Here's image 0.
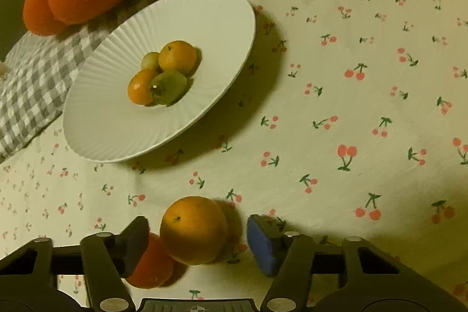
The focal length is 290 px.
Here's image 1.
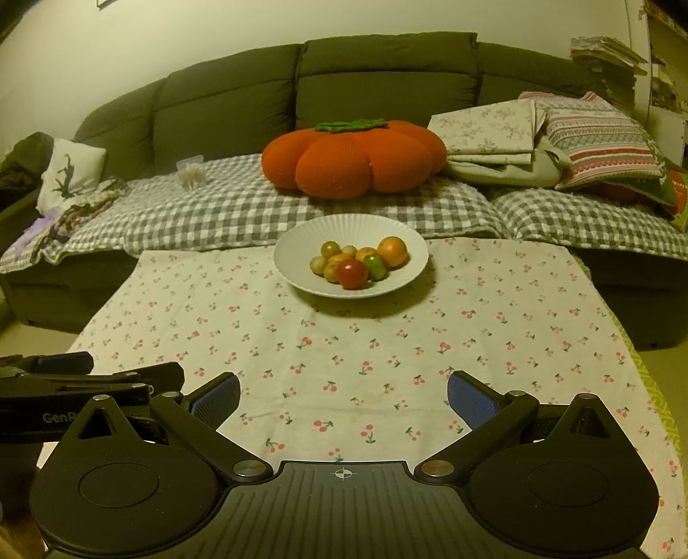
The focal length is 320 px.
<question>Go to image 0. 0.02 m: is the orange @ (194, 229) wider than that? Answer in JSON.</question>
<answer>{"value": true}</answer>
